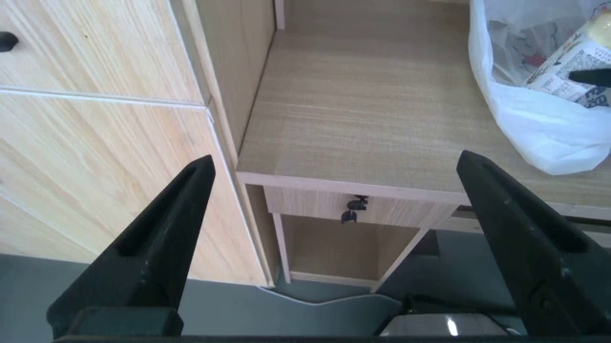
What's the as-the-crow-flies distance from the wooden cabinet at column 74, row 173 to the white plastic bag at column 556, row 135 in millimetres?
~666 mm
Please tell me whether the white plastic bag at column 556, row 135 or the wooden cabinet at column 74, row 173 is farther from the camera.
The wooden cabinet
